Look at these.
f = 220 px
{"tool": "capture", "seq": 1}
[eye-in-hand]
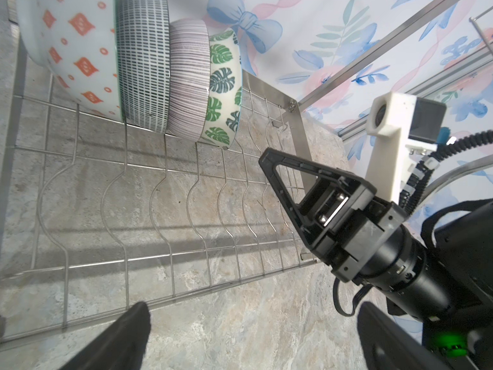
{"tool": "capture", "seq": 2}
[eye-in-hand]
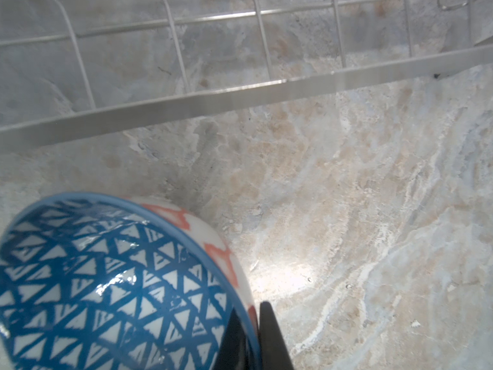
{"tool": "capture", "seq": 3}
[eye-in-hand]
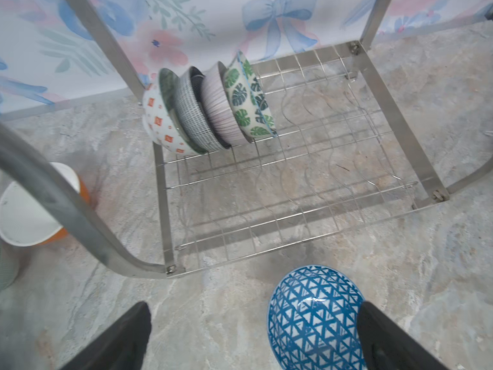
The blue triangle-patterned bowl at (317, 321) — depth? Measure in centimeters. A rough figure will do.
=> Approximately 27cm
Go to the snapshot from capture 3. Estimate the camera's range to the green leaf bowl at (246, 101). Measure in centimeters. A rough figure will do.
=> Approximately 27cm
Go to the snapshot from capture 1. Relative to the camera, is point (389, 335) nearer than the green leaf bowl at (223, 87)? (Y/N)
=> Y
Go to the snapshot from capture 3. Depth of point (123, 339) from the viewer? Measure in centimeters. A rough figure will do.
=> Approximately 7cm
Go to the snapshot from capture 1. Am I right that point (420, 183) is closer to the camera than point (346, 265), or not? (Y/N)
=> N
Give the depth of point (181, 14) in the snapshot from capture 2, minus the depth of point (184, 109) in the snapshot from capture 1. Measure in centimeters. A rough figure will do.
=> -7cm
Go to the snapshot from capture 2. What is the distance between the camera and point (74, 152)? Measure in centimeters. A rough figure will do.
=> Approximately 13cm
